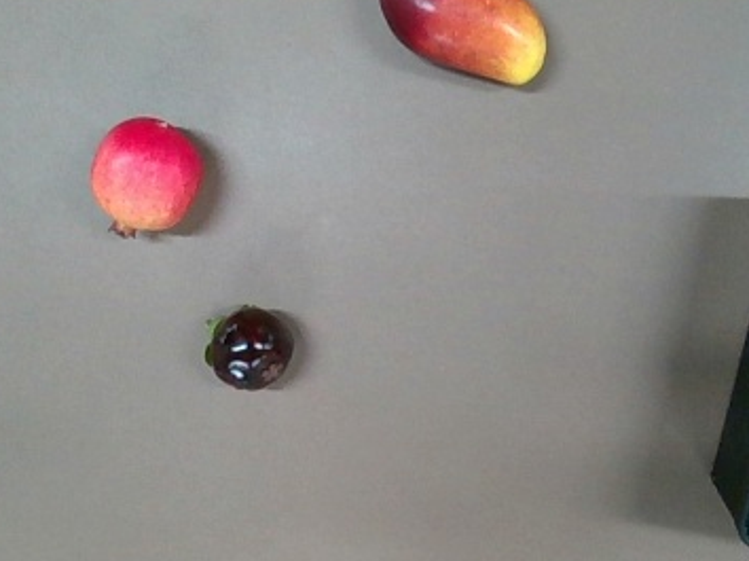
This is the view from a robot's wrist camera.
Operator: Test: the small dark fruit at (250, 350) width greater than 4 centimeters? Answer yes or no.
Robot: yes
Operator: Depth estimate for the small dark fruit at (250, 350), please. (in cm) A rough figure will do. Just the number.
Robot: 59
